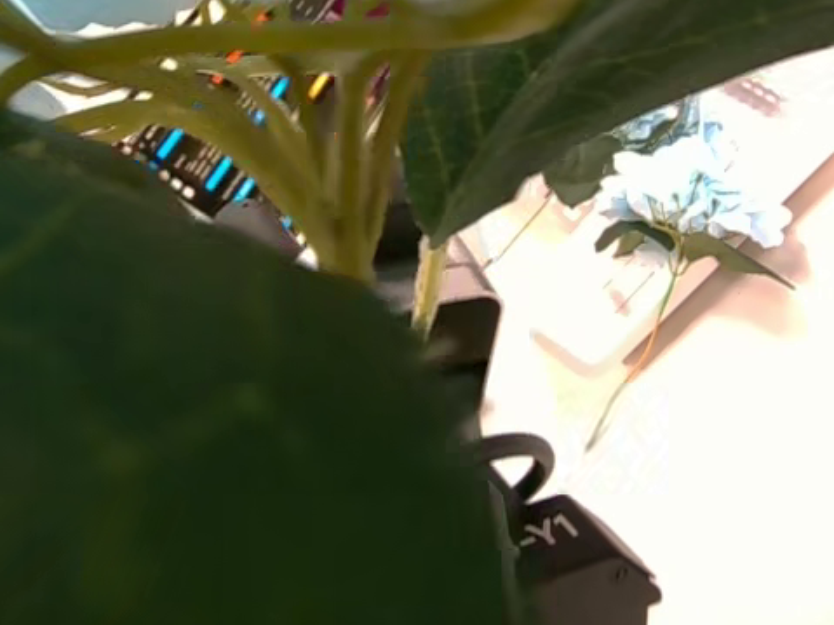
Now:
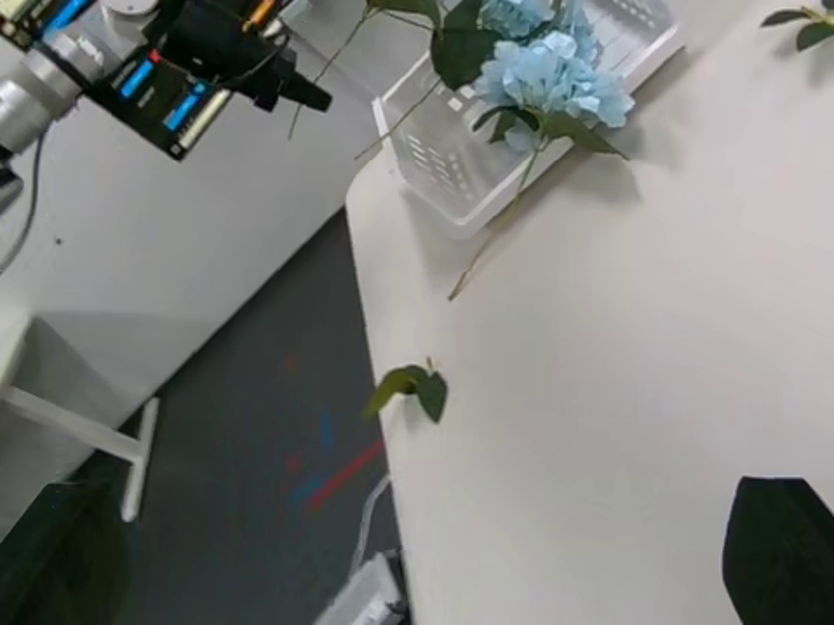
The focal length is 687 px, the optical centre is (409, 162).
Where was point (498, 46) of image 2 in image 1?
[618, 157]
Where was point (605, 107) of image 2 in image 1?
[756, 223]
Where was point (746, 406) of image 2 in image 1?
out of view
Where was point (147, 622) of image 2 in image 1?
out of view
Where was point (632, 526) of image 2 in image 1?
out of view
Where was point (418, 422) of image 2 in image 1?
hidden
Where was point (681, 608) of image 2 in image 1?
out of view
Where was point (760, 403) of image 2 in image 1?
out of view
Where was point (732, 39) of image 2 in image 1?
out of view
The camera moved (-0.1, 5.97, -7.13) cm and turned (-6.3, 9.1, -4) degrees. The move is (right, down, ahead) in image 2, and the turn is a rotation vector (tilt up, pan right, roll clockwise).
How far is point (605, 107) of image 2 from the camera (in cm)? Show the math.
Same point in image 1: (756, 223)
Lens distortion: small
Corrected for the turn = (756, 223) rotated by (6.3, -9.1, 4) degrees = (625, 165)
Shift in y = 165 - 107 = 58 px
Pixels from centre = 165 - 162 = 3 px
Depth = (focal length · move down - pixels from centre · move ahead) / shift = (687 · 5.97 - 3 · (-7.13)) / 58 = (4101.39 - (-21.39)) / 58 = 4122.78 / 58 = 71.1 cm
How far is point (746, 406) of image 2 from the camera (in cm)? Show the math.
Same point in image 1: out of view, so can't triangulate
Depth by eye ≈ 47.7 cm
